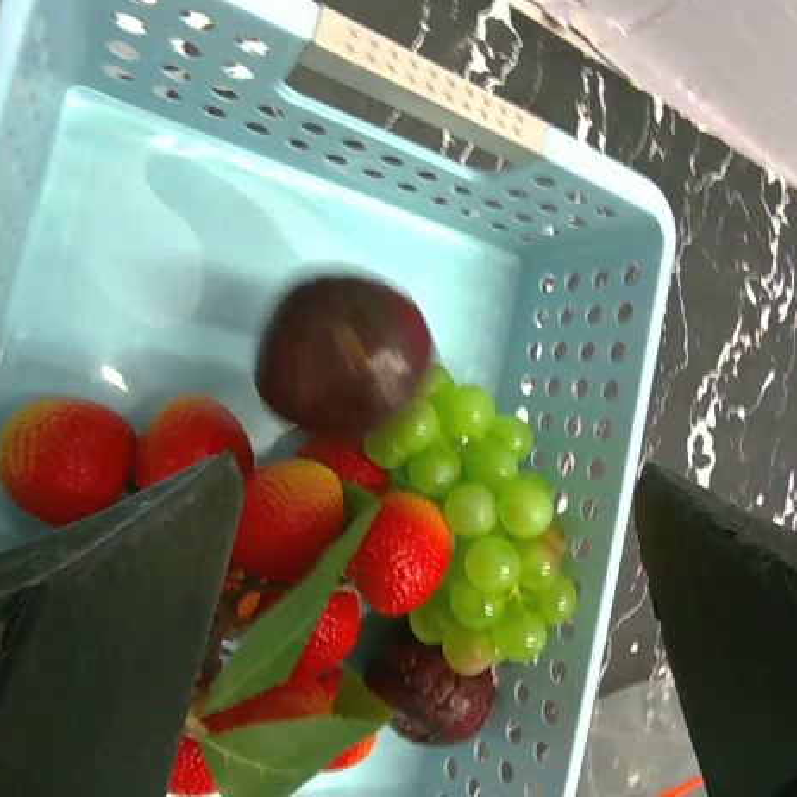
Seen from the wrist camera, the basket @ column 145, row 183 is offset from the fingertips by 0.100 m to the left.
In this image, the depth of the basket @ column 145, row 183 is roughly 0.229 m.
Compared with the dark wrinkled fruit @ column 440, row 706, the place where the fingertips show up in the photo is higher.
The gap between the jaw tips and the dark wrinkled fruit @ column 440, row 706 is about 0.130 m.
